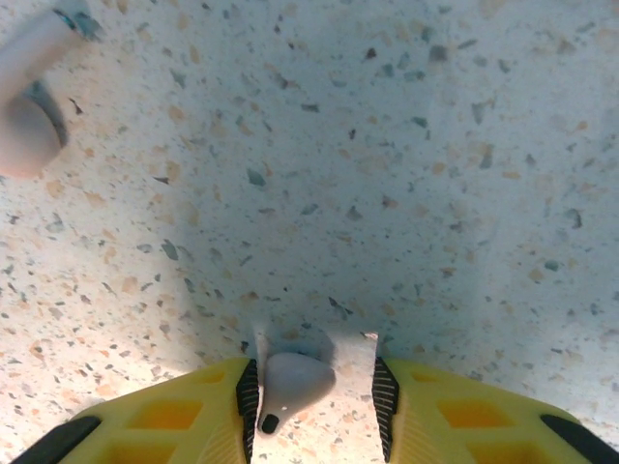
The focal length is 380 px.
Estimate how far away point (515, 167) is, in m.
0.072
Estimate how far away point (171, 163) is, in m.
0.078
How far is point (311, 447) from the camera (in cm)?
10.3
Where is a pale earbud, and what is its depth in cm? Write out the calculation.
Pixel: (297, 381)
Endpoints: (264, 391), (321, 398)
Size in pixels = √((321 - 264)² + (398 - 391)²) = 57 px
True size ≈ 1.4 cm
Depth = focal length × true size / size in pixels = 380 × 1.4 / 57 = 9.3 cm
